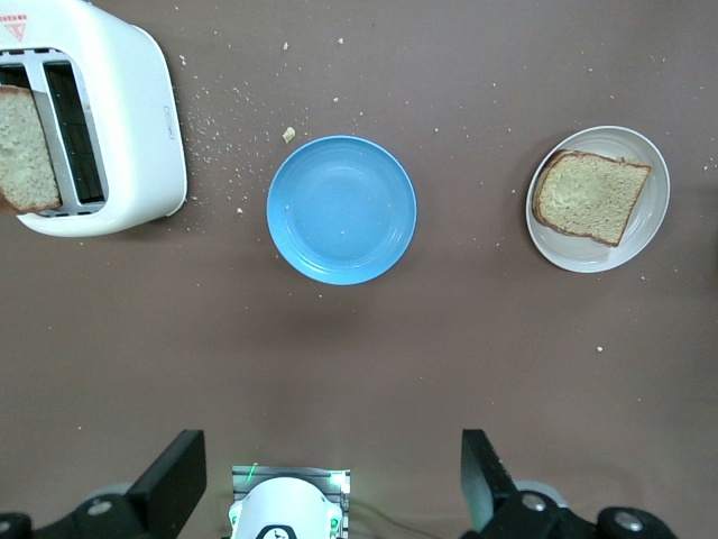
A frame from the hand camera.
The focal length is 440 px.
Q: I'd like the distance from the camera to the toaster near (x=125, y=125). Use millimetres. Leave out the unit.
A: 417
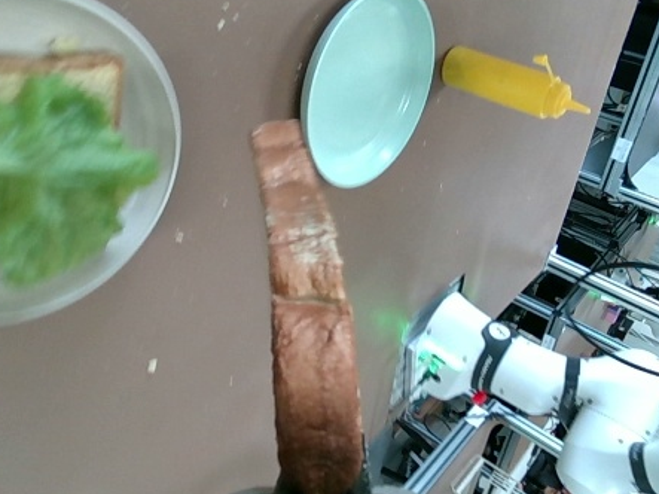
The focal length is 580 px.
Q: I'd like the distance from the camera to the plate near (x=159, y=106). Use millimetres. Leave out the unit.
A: 388
